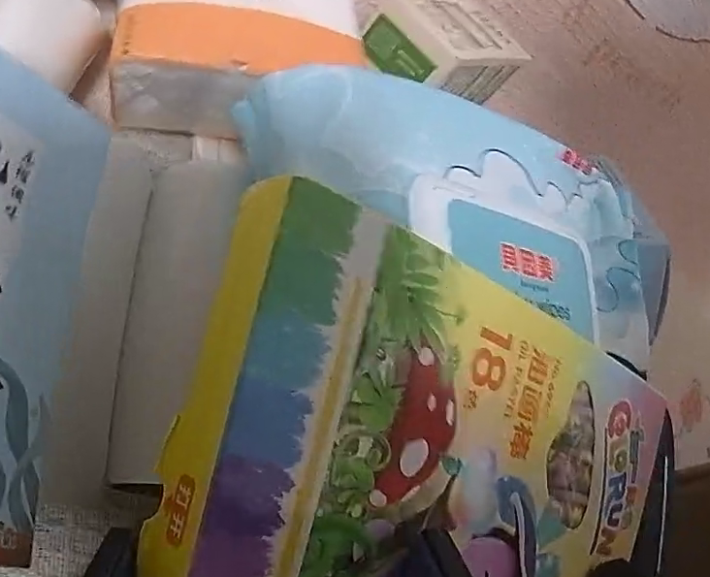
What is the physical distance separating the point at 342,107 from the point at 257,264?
0.07m

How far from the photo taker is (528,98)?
1.243 feet

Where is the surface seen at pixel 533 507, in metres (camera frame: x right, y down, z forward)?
(0.047, 0.054, 0.141)

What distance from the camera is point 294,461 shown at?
0.10m

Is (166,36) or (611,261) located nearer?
(166,36)

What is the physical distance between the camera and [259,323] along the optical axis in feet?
0.31

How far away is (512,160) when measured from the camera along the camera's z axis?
19.6 cm

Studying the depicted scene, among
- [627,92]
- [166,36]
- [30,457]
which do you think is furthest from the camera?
[627,92]

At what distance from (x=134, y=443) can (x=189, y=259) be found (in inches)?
2.14

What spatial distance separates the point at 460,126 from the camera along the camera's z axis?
0.596 ft

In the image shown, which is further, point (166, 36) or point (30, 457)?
point (166, 36)

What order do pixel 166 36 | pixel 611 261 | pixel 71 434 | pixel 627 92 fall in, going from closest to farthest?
pixel 71 434 < pixel 166 36 < pixel 611 261 < pixel 627 92

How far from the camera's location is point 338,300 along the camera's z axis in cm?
10.4

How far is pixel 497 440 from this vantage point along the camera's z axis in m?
0.13

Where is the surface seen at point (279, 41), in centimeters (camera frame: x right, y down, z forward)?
(-2.3, -8.4, 18.8)

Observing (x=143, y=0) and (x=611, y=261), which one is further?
(x=611, y=261)

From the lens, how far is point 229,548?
8.9 cm

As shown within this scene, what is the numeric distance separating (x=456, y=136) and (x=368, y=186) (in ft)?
0.14

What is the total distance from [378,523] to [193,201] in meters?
0.11

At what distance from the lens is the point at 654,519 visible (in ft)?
0.79

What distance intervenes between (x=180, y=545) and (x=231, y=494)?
0.01 meters

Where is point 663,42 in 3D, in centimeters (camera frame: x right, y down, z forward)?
(22.4, -18.6, 36.5)

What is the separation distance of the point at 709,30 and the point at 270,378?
1.441 feet
